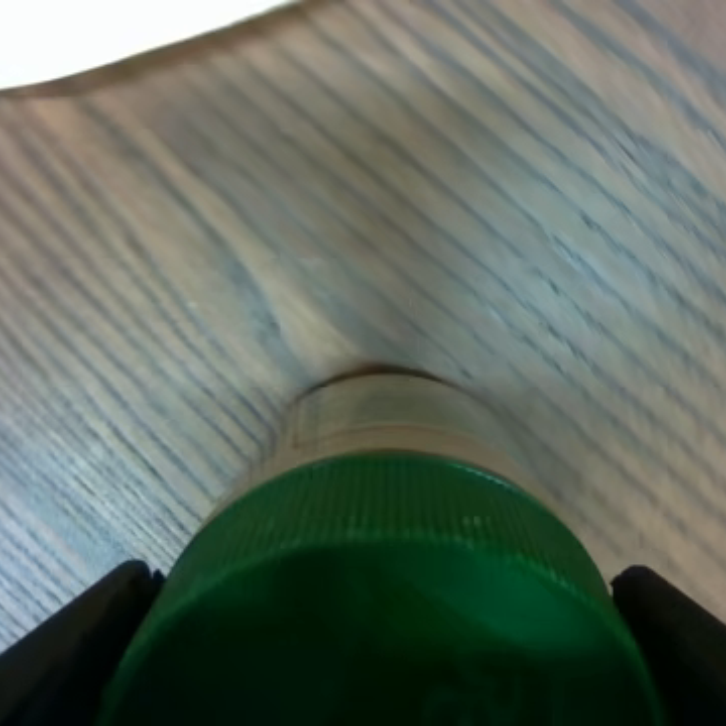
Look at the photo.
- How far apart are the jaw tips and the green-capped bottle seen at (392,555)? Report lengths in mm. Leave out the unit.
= 31
